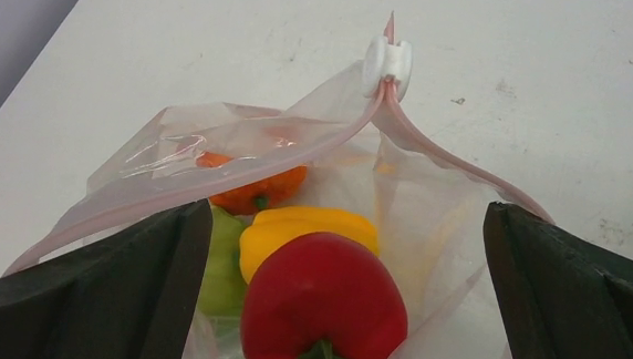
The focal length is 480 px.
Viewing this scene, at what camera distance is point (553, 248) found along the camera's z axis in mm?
99

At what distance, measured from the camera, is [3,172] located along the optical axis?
19.34 inches

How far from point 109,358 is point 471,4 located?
41.5 cm

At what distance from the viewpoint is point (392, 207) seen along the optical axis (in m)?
0.369

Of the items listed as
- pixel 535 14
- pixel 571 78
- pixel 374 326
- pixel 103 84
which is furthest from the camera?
pixel 103 84

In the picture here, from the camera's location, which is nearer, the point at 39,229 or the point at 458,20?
the point at 458,20

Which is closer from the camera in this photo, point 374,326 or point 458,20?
point 374,326

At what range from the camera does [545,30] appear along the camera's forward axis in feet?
1.274

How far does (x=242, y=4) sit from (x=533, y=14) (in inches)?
11.10

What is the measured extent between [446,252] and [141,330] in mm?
275

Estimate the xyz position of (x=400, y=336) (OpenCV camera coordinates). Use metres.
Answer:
(0.041, 0.075, 0.233)

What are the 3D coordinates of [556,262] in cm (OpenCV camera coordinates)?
(5.0, 1.7, 9.8)

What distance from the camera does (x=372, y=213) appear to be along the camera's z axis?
14.64 inches

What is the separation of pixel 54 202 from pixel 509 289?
0.445m

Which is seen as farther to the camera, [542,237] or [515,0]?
[515,0]

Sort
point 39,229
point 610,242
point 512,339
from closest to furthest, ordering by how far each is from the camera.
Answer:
point 512,339
point 610,242
point 39,229

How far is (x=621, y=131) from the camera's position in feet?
1.121

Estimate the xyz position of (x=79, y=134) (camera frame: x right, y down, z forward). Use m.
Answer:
(-0.230, -0.044, 0.484)

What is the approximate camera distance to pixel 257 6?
1.585ft

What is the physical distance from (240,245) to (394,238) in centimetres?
12.2

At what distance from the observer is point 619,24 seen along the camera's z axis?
0.372 metres

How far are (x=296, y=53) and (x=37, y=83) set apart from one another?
286 millimetres

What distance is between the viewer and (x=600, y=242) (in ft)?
1.051
